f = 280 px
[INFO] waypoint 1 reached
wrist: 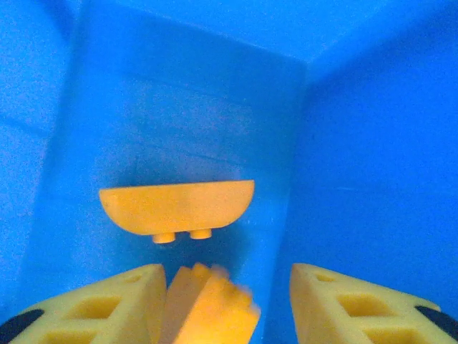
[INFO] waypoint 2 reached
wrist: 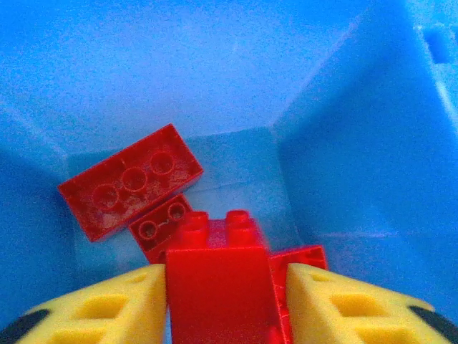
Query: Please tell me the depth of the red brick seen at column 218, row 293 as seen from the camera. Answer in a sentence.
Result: Measured from the camera, the red brick seen at column 218, row 293 is 0.085 m away.
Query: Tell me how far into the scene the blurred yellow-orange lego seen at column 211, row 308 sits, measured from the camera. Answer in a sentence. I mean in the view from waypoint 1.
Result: The blurred yellow-orange lego seen at column 211, row 308 appears at a camera distance of 0.110 m.
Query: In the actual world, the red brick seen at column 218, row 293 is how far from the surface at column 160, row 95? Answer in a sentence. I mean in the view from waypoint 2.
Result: distance from the red brick seen at column 218, row 293 to the surface at column 160, row 95 is roughly 0.085 m
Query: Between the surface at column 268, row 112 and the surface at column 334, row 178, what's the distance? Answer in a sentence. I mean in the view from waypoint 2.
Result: As the crow flies, the surface at column 268, row 112 to the surface at column 334, row 178 is 0.055 m.
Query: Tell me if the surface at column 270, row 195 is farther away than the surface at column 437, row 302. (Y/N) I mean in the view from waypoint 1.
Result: Y
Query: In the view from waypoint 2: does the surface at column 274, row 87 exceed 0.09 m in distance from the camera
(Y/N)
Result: Y
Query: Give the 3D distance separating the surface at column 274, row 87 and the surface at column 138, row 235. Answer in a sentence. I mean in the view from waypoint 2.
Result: The surface at column 138, row 235 lies at a distance from the surface at column 274, row 87 of about 0.100 m.
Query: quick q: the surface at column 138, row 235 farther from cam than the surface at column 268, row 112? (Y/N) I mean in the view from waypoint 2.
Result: N
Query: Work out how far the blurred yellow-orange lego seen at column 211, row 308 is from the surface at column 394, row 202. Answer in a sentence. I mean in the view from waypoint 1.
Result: The blurred yellow-orange lego seen at column 211, row 308 and the surface at column 394, row 202 sit about 0.077 m from each other.
